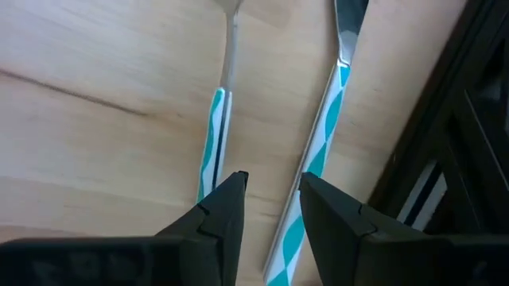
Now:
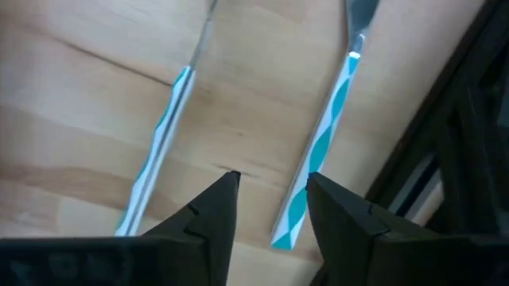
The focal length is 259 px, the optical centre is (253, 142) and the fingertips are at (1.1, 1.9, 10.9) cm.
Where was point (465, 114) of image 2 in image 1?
[466, 120]
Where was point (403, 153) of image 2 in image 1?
[400, 164]
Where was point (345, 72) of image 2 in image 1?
[337, 84]
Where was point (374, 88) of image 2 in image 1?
[366, 99]
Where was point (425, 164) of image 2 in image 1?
[428, 173]
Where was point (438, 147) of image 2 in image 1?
[439, 155]
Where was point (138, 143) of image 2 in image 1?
[98, 187]
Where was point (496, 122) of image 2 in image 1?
[504, 127]
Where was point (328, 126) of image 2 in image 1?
[323, 143]
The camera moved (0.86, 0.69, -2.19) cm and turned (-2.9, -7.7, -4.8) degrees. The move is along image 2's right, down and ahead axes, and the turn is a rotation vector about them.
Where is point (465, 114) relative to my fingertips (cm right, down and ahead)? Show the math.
In image 1: (466, 120)
Lens distortion: small
Corrected for the turn = (466, 120) rotated by (2.9, 7.7, 4.8) degrees = (535, 125)
Disparity in x = 535 − 465 = 70 px
Pixels from centre = 535 − 253 = 282 px
Depth = (focal length × move right − pixels from centre × move ahead) ÷ disparity = (259 × 0.86 − 282 × (-2.19)) ÷ 70 = (222.74 − (-617.58)) ÷ 70 = 840.32 ÷ 70 = 12.0 cm
Right of the camera ≈ 10.0 cm
Down from the camera ≈ -1.3 cm
Offset = (right, down, depth) − fingertips = (10.0, -1.3, 12.0) − (1.1, 1.9, 10.9) = (8.9, -3.2, 1.1) cm
If I closed now, would that point be between the fingertips? no
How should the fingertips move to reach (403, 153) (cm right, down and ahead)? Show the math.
In image 1: (400, 164)
Lens distortion: small
Corrected for the turn = (400, 164) rotated by (2.9, 7.7, 4.8) degrees = (447, 167)
Disparity in x = 447 − 403 = 44 px
Pixels from centre = 447 − 253 = 194 px
Depth = (focal length × move right − pixels from centre × move ahead) ÷ disparity = (259 × 0.86 − 194 × (-2.19)) ÷ 44 = (222.74 − (-424.86)) ÷ 44 = 647.6 ÷ 44 = 14.7 cm
Right of the camera = (x − centre x) × depth ÷ focal length = (403 − 253) × 14.7 ÷ 259 = 8.5 cm
Down from the camera = (y − centre y) × depth ÷ focal length = (153 − 142) × 14.7 ÷ 259 = 0.6 cm
Offset = (right, down, depth) − fingertips = (8.5, 0.6, 14.7) − (1.1, 1.9, 10.9) = (7.4, -1.3, 3.8) cm
If I closed now, would that point be between the fingertips? no
